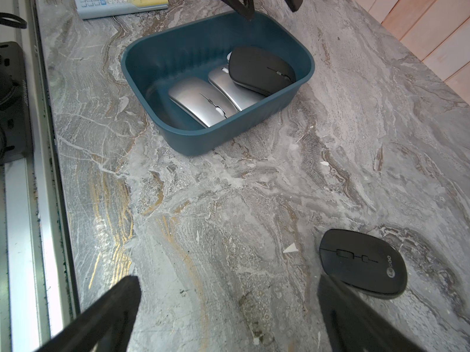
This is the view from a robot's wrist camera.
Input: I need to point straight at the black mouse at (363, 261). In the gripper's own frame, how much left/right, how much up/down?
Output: Go 14 centimetres to the right and 9 centimetres down.
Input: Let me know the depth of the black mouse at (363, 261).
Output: It's about 21 centimetres away.
